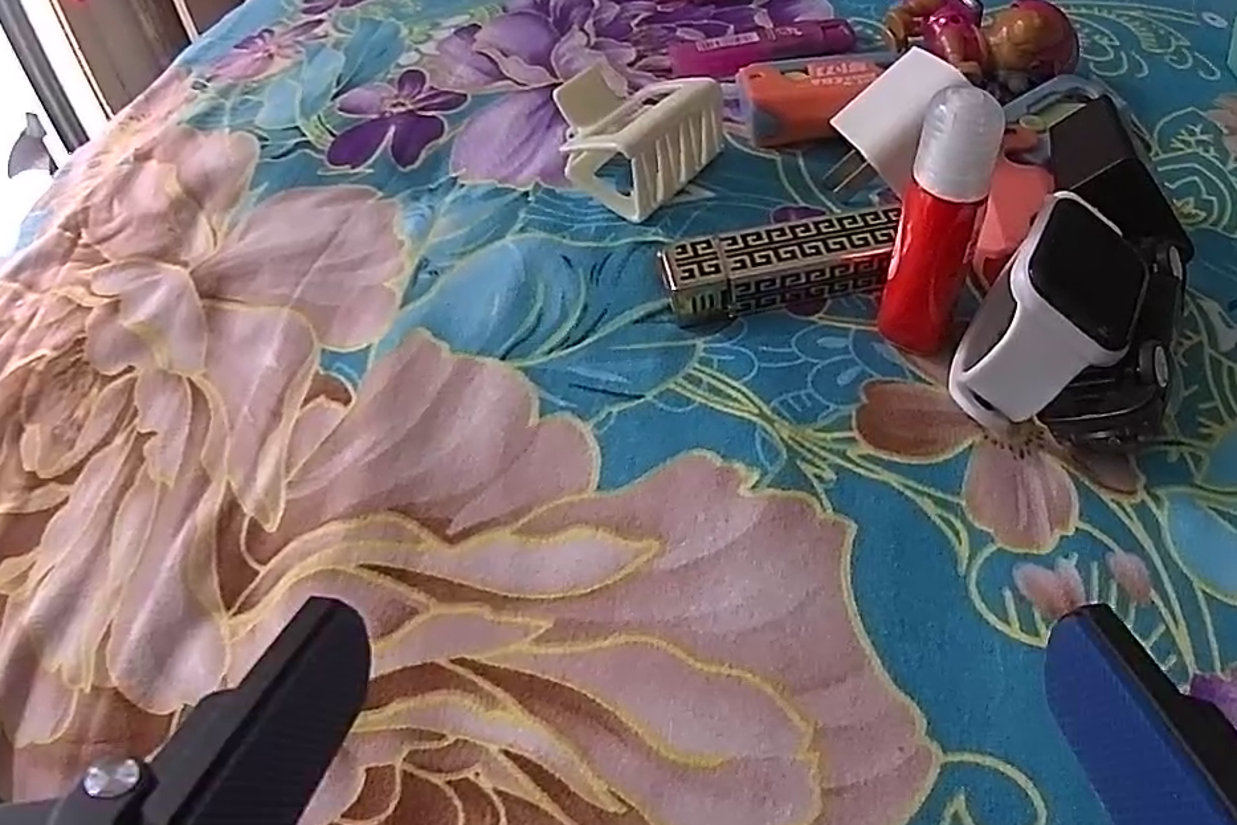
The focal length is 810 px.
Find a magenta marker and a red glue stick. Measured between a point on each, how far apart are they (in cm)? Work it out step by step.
Magenta marker: at (807, 33), depth: about 33.0 cm
Red glue stick: at (962, 129), depth: about 17.6 cm
Gap across the image: about 9.1 cm
Depth gap = 33.0 - 17.6 = 15.4 cm
Straight-line distance = sqrt(gap across the image^2 + depth gap^2) = sqrt(9.1^2 + 15.4^2) = 17.9 cm
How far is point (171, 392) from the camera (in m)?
0.236
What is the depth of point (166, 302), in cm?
26.1
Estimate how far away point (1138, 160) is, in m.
0.201
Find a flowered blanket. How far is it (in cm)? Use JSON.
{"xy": [703, 823], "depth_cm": 14.5}
